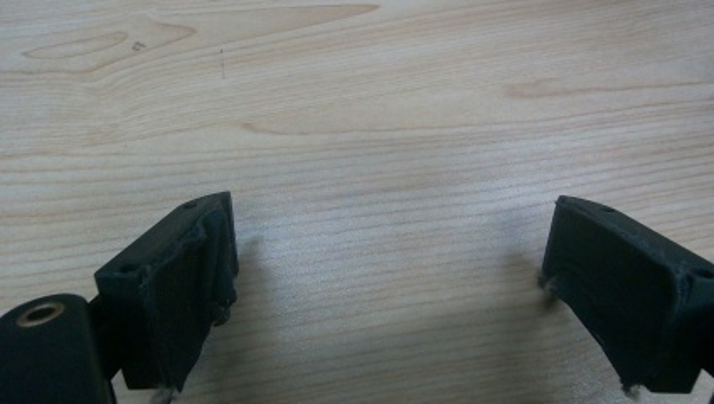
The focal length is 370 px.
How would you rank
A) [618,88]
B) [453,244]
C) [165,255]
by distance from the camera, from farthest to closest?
[618,88]
[453,244]
[165,255]

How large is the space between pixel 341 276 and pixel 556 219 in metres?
0.058

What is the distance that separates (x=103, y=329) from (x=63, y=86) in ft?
0.389

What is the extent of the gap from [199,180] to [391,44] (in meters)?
0.088

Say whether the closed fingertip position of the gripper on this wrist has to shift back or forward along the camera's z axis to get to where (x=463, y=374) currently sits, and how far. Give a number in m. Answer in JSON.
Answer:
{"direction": "back", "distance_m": 0.019}

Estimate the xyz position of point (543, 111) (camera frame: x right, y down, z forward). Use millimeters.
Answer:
(66, -32, 130)

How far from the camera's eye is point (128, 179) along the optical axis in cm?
11.7

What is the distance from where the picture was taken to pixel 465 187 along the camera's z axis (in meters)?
0.117

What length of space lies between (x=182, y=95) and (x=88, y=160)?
0.124ft

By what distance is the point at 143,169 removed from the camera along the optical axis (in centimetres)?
11.9

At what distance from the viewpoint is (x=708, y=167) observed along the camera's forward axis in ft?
0.396

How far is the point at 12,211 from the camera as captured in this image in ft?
0.368

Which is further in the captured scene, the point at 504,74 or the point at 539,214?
the point at 504,74

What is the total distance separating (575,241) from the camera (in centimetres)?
8.3

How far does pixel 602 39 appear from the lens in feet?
0.476

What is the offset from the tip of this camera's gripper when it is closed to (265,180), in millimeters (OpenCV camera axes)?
(-39, -14, 3)

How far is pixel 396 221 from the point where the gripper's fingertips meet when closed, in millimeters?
3

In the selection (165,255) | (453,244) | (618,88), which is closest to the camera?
(165,255)

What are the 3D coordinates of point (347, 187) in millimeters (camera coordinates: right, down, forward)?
(-3, -5, 116)

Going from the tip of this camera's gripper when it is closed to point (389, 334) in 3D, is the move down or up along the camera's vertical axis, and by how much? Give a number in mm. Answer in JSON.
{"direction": "down", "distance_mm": 28}

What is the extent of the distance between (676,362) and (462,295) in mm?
47

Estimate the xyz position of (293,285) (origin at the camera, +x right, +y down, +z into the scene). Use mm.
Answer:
(-18, 24, 104)

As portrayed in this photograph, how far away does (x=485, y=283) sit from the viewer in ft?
0.343

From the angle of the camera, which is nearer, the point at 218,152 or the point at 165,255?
the point at 165,255

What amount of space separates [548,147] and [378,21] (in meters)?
0.083

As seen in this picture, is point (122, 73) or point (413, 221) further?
point (122, 73)

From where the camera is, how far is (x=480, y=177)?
0.118m
